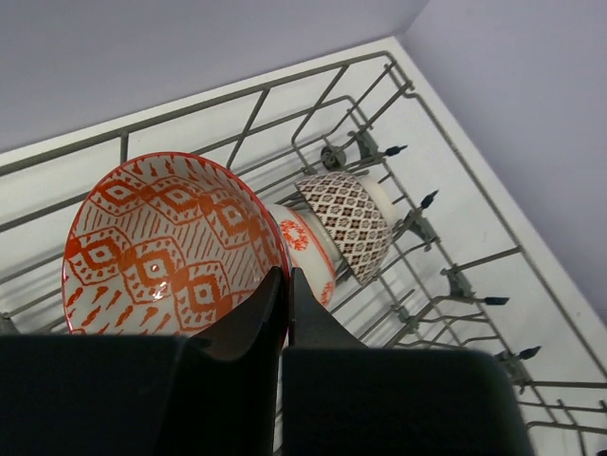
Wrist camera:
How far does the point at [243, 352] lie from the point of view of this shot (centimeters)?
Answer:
6.3
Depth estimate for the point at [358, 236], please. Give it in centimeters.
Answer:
29.7
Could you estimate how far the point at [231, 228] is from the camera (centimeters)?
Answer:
18.7
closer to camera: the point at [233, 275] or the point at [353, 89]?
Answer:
point at [233, 275]
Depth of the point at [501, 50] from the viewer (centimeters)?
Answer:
58.1
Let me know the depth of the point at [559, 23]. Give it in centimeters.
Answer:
51.5
